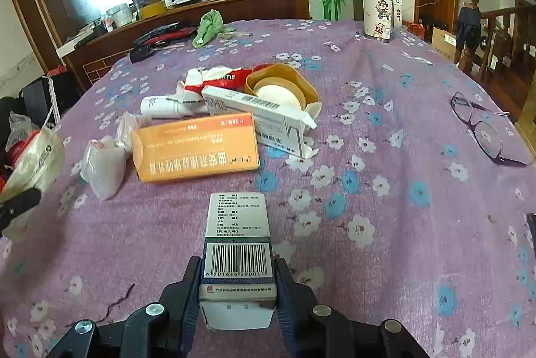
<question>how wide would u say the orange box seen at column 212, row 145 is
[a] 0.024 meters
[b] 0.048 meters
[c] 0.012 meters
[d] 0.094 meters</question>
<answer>b</answer>
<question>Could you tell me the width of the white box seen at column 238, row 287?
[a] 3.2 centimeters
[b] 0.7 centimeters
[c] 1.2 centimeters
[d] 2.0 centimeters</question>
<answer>a</answer>
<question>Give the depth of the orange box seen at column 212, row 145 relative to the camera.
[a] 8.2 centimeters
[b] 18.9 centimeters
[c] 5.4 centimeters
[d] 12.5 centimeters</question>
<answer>b</answer>
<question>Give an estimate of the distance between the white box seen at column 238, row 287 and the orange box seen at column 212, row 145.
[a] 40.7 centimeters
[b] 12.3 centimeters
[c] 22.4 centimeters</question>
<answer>b</answer>
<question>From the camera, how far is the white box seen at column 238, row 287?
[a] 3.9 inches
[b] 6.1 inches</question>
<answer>a</answer>
